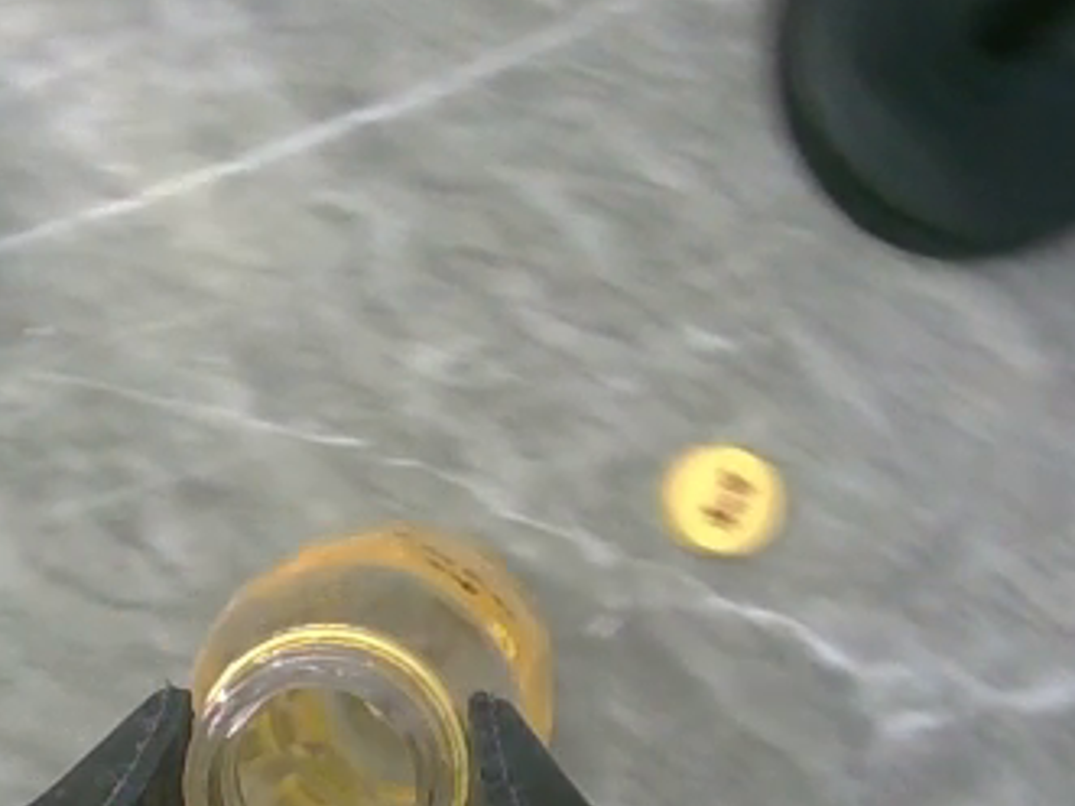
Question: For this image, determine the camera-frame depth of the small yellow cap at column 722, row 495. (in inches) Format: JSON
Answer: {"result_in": 13.6}

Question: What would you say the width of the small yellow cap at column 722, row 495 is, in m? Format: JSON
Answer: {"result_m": 0.036}

